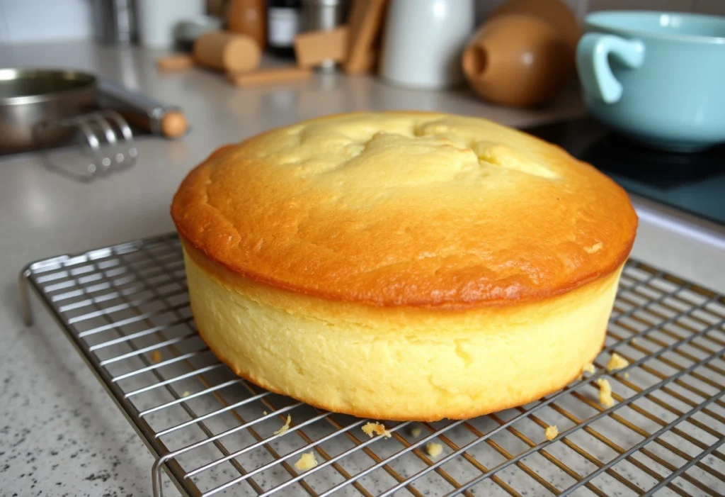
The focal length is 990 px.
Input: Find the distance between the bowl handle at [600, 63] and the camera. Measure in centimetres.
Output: about 66.4cm
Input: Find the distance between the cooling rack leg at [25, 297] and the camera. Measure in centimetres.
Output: about 52.8cm
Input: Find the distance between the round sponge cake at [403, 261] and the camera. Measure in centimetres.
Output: about 44.3cm
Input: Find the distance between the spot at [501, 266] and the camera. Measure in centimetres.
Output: about 44.5cm
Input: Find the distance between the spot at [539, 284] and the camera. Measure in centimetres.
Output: about 44.4cm
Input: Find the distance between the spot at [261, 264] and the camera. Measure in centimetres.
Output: about 45.1cm
